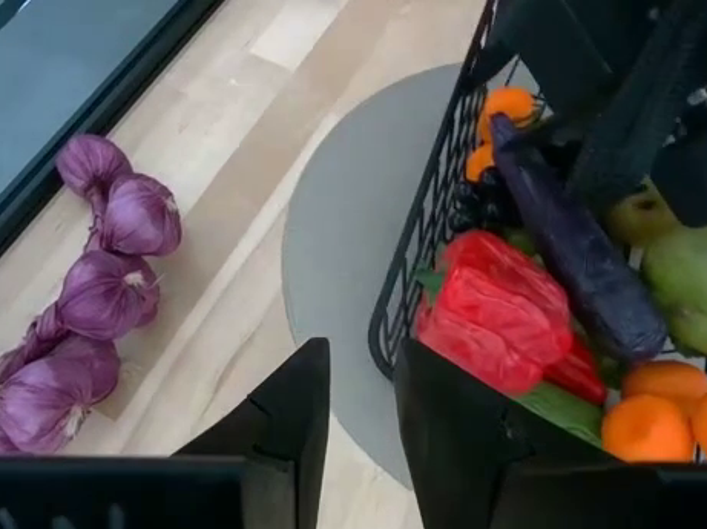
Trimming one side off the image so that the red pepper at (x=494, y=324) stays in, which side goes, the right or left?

Left

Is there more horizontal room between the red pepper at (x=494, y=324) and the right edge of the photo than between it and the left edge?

No

